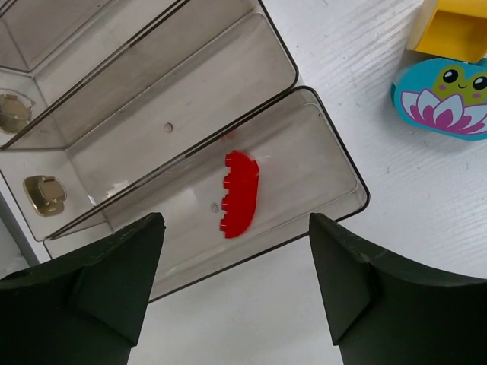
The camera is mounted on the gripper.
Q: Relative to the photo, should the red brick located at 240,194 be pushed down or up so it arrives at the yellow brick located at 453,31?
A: up
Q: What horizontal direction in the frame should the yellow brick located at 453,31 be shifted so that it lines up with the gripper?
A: left
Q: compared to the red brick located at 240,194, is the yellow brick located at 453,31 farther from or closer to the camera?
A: closer
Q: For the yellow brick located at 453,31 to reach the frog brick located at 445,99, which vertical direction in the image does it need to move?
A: down
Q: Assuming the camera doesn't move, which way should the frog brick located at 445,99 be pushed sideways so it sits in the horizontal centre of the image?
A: left
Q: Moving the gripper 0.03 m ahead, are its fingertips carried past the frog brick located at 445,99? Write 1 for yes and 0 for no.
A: 0
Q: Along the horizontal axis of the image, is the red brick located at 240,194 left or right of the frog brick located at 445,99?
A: left
